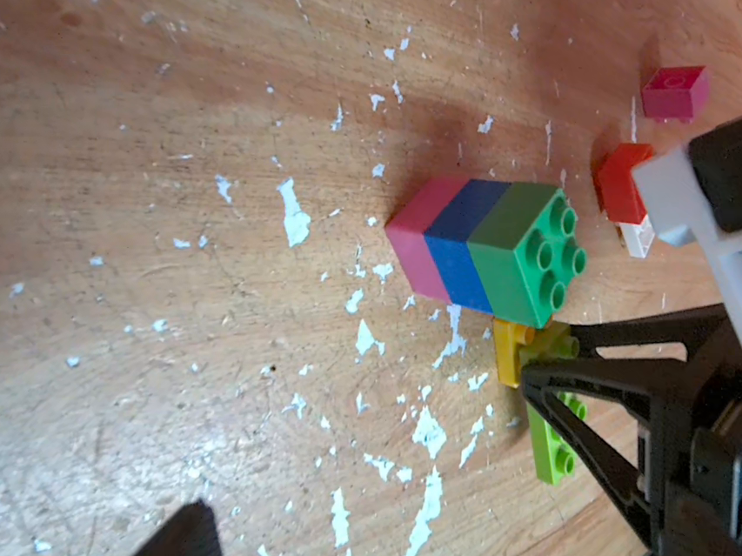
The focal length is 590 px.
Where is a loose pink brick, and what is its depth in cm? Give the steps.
Location: (675, 93)
Edges: (641, 95), (709, 93)
Size in the image = √((709 - 641)² + (95 - 93)²) = 68 px
True size ≈ 4.0 cm
Depth = focal length · true size / size in the image = 590 · 4.0 / 68 = 34.7 cm
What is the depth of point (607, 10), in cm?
32.8
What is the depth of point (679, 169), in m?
0.20
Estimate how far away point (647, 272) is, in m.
0.41
